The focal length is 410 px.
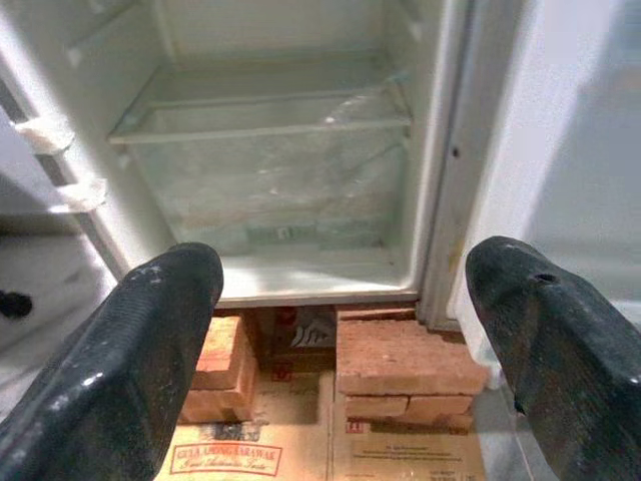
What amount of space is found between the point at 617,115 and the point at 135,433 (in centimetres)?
32.2

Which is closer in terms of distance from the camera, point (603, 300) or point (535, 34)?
point (603, 300)

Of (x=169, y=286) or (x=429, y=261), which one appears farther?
(x=429, y=261)

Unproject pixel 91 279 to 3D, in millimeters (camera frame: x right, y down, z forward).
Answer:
(-568, 96, 996)

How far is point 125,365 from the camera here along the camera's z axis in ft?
0.19

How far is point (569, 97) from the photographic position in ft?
0.82

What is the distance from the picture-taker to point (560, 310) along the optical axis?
0.220 ft

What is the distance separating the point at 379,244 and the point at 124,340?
609 millimetres

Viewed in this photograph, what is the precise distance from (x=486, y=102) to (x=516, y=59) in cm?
4.7

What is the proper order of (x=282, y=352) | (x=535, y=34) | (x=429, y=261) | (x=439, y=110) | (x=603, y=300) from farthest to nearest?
1. (x=282, y=352)
2. (x=429, y=261)
3. (x=439, y=110)
4. (x=535, y=34)
5. (x=603, y=300)

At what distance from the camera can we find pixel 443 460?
65.9cm

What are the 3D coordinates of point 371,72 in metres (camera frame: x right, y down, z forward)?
(0.077, -0.263, 0.632)

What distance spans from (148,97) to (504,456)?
0.80 m

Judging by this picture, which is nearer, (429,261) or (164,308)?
(164,308)

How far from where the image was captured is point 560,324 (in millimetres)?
66

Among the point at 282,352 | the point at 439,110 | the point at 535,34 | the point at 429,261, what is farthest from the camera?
the point at 282,352

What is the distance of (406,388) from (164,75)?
619 millimetres

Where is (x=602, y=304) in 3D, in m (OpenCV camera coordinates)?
(0.047, 0.011, 0.067)

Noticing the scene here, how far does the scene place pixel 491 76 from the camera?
0.33 meters

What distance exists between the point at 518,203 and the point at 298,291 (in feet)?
1.18

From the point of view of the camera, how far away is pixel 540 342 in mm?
72

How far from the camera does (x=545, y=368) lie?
7.1 centimetres

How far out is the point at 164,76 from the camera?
65.7 cm
